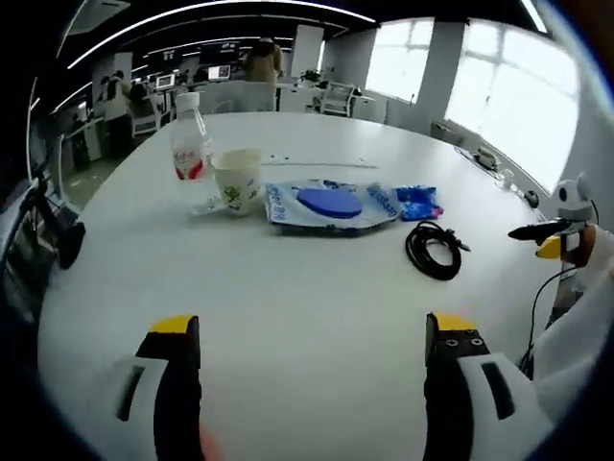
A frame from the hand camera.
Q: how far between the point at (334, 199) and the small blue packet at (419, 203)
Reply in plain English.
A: They're about 7.5 in apart.
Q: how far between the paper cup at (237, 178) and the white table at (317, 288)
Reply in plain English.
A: They're about 6.4 in apart.
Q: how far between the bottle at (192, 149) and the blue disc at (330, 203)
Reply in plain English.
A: They're about 8.2 in apart.
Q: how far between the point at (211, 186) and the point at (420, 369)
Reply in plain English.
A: They're about 13.5 in apart.
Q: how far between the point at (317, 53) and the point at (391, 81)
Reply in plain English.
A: They're about 105.0 in apart.
